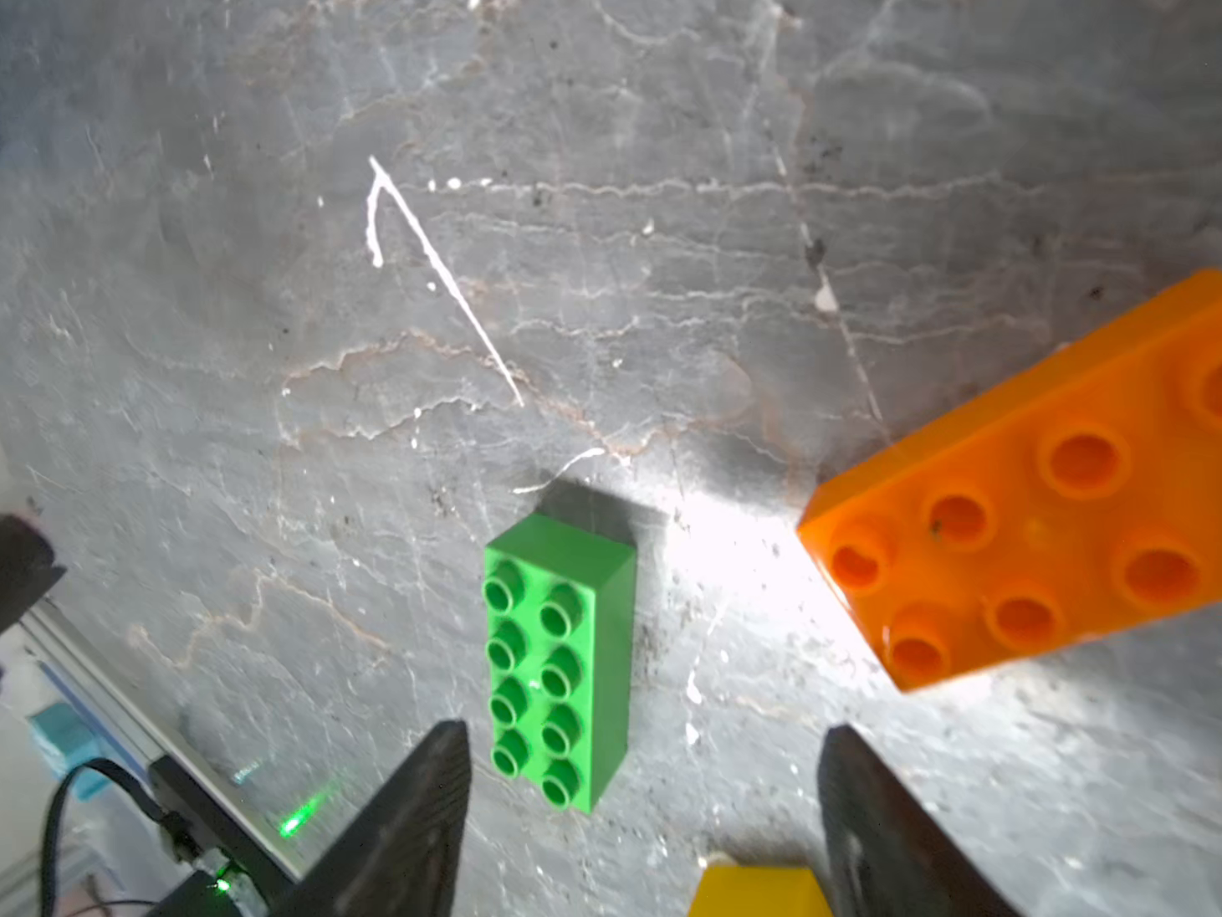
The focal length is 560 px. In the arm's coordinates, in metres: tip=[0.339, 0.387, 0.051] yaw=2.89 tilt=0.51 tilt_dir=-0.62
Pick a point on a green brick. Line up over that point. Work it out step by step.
Green brick: at (560, 576)
Where the gripper would land: (737, 623)
Gap right in the picture ≈ -0.035 m
Gap up in the picture ≈ 0.012 m
Picture right, in the arm's axes = (cos(yaw), sin(yaw)) = (cos(2.89), sin(2.89)) = (-0.969, 0.249)
Picture up, in the arm's axes = (-sin(yaw), cos(yaw)) = (-0.249, -0.969)
Move = gap right × picture right + gap up × picture up = -0.035 × (-0.969, 0.249) + 0.012 × (-0.249, -0.969) = (0.031, -0.020) m
Target = tip + move = (0.339, 0.387) + (0.031, -0.020) = (0.370, 0.367) m
Length of the move = √(0.031² + (-0.020)²) = 0.037 m
Already lined up (within 0.02 m)? 0.037 ≥ 0.02, so no
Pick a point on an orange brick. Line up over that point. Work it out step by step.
Orange brick: at (1179, 468)
Where the gripper would land: (737, 623)
Gap right in the picture ≈ 0.062 m
Gap up in the picture ≈ 0.052 m
Picture right, in the arm's axes = (cos(yaw), sin(yaw)) = (cos(2.89), sin(2.89)) = (-0.969, 0.249)
Picture up, in the arm's axes = (-sin(yaw), cos(yaw)) = (-0.249, -0.969)
Move = gap right × picture right + gap up × picture up = 0.062 × (-0.969, 0.249) + 0.052 × (-0.249, -0.969) = (-0.073, -0.035) m
Target = tip + move = (0.339, 0.387) + (-0.073, -0.035) = (0.266, 0.352) m
Length of the move = √((-0.073)² + (-0.035)²) = 0.081 m
Already lined up (within 0.02 m)? 0.081 ≥ 0.02, so no
